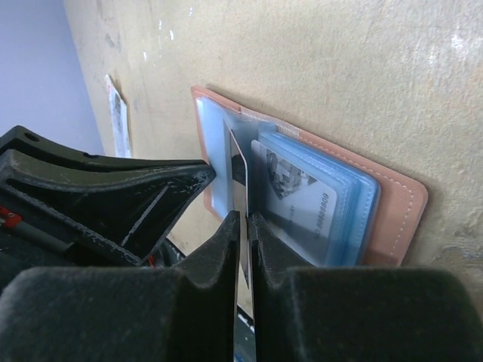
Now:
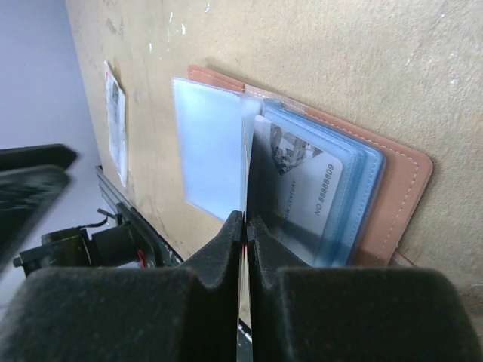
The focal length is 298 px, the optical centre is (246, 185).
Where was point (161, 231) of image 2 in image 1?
[169, 234]
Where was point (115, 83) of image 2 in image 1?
[116, 94]
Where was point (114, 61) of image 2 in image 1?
[114, 73]
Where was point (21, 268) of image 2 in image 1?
hidden
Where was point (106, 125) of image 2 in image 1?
[112, 136]
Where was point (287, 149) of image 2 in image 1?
moved
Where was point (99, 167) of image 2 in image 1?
hidden
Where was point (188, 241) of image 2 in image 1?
[193, 242]
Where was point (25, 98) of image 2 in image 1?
[36, 116]
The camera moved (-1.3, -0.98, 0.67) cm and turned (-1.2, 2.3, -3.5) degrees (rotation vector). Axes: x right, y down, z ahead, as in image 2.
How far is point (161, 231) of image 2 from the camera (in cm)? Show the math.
Same point in image 1: (169, 234)
Lens distortion: small
Corrected for the turn = (169, 234) rotated by (1.2, -2.3, 3.5) degrees = (154, 223)
Shift in y = 223 − 231 = -8 px, too small to triangulate
Depth ≈ 38.9 cm
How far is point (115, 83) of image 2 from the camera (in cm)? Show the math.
Same point in image 1: (116, 94)
Lens distortion: small
Corrected for the turn = (116, 94) rotated by (1.2, -2.3, 3.5) degrees = (107, 77)
Shift in x = 107 − 115 = -8 px, too small to triangulate
Depth ≈ 37.2 cm
